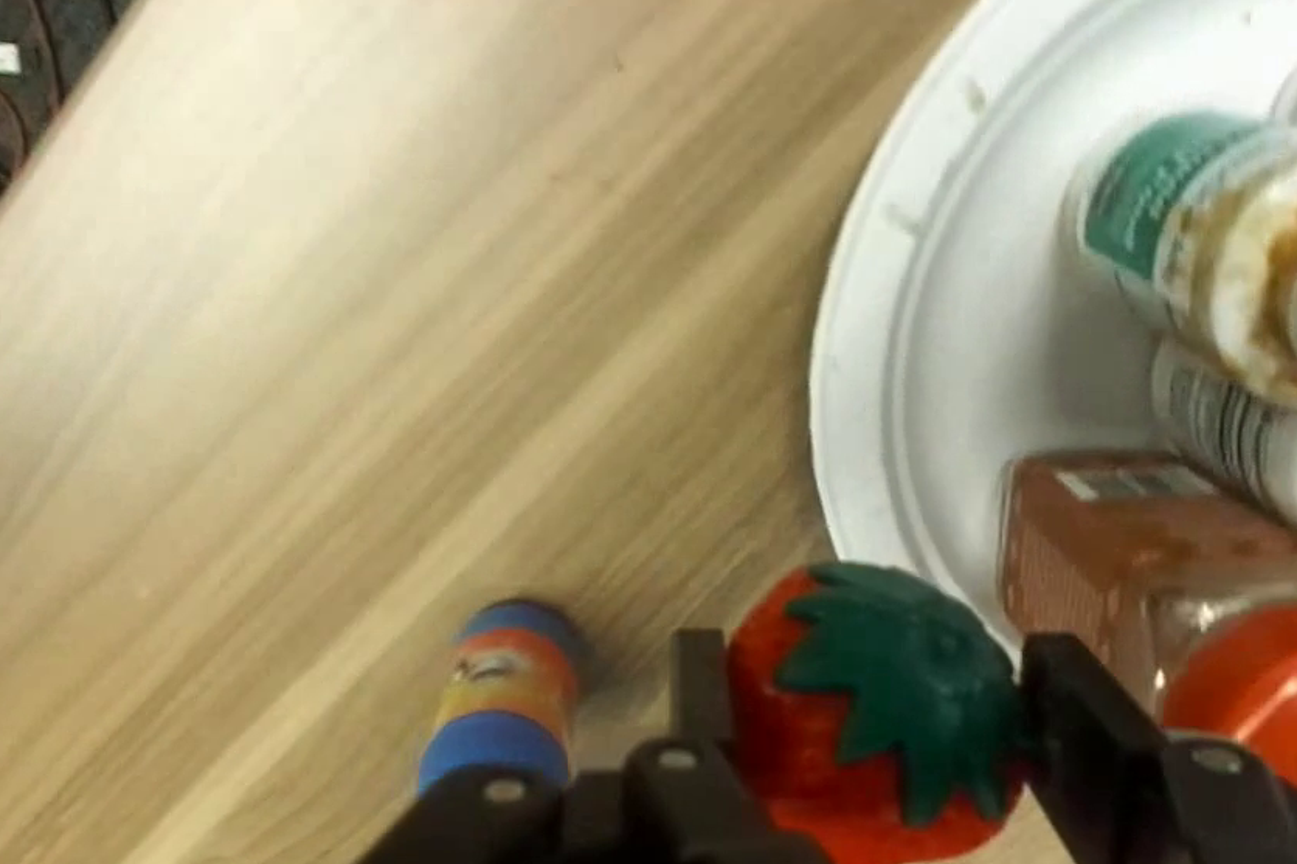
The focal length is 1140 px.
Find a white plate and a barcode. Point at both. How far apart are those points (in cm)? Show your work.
White plate: pixel (981, 363), depth ≈ 26.1 cm
Barcode: pixel (1167, 480), depth ≈ 24.2 cm
Offset in the image plane ≈ 4.4 cm
Depth offset = 26.1 - 24.2 = 1.9 cm
Total distance = sqrt(offset in the image plane^2 + depth offset^2) = sqrt(4.4^2 + 1.9^2) = 4.8 cm
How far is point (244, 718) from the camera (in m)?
0.307
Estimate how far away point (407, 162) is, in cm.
24.5
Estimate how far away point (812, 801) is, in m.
0.152
